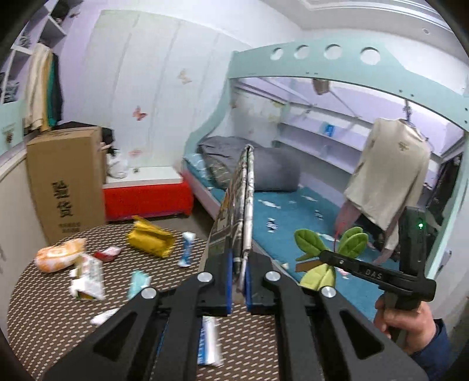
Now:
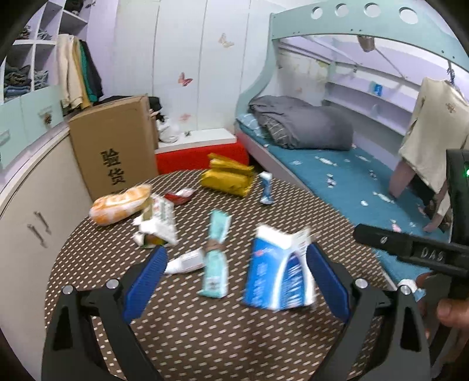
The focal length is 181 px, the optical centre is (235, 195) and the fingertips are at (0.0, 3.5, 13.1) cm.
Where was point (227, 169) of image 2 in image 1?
[148, 233]
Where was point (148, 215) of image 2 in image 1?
[79, 273]
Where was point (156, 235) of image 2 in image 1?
[85, 292]
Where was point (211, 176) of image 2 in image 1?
[134, 238]
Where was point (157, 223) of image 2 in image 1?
[86, 281]
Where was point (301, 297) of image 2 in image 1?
[202, 357]
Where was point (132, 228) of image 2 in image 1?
[69, 279]
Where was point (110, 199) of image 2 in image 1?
[51, 251]
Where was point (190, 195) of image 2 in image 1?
[116, 253]
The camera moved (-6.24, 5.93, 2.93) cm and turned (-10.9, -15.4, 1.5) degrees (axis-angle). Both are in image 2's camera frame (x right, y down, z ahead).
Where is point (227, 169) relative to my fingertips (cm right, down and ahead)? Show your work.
Same point in image 1: (148, 233)
Lens distortion: too large to triangulate
Estimated depth ~ 33.2 cm
Right of the camera = (x - centre x) * depth / focal length = (227 - 235) * 33.2 / 181 = -1.5 cm
Down from the camera = (y - centre y) * depth / focal length = (169 - 195) * 33.2 / 181 = -4.8 cm
From the fingertips = (right, down, depth) - fingertips = (-1.5, -4.8, 33.2) - (0.0, 3.5, 13.1) = (-1.5, -8.3, 20.1) cm
Between the fingers? no
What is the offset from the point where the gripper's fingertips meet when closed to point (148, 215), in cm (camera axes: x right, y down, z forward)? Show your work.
Same point in image 1: (79, 273)
Lens distortion: too large to triangulate
Estimated depth ~ 24.2 cm
Right of the camera ~ -12.9 cm
Down from the camera ~ 2.9 cm
From the fingertips = (right, down, depth) - fingertips = (-12.9, 2.9, 24.2) - (0.0, 3.5, 13.1) = (-12.9, -0.6, 11.1) cm
Between the fingers? no
